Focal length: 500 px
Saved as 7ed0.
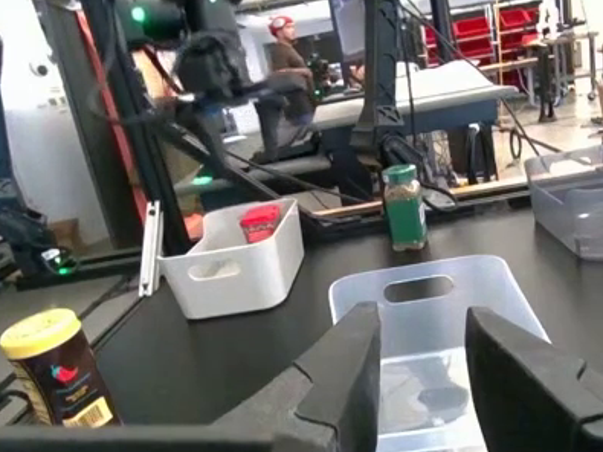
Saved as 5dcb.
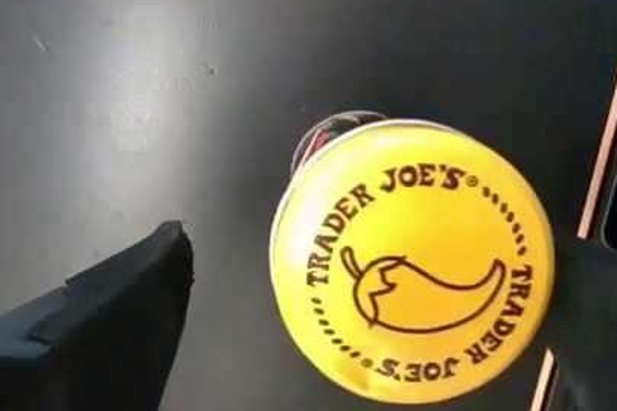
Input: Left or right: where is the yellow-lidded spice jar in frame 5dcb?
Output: right
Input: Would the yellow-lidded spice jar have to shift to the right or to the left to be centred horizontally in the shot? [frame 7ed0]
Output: right
